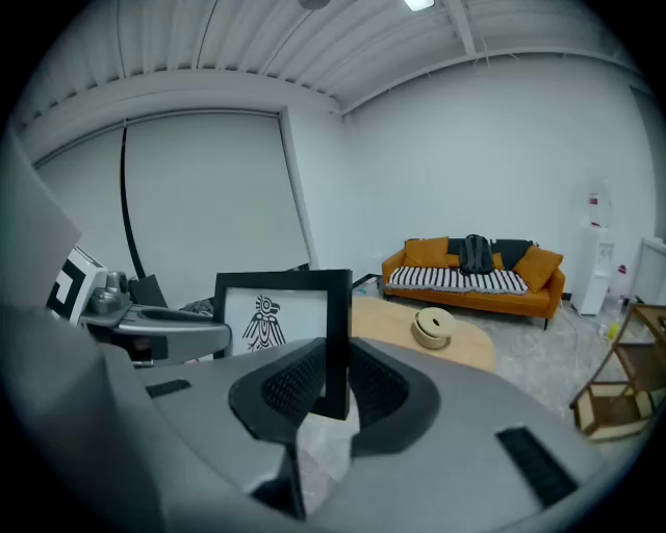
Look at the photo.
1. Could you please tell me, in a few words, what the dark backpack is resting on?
The orange sofa
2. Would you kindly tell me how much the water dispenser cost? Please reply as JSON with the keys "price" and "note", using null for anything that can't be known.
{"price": null, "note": "The price can't be told from the photo."}
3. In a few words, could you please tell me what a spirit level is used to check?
Whether a surface is level or plumb
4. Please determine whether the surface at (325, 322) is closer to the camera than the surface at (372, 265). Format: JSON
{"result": true}
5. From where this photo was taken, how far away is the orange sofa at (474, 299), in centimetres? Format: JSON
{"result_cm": 105.0}
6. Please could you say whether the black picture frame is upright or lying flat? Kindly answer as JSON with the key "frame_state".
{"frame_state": "upright"}
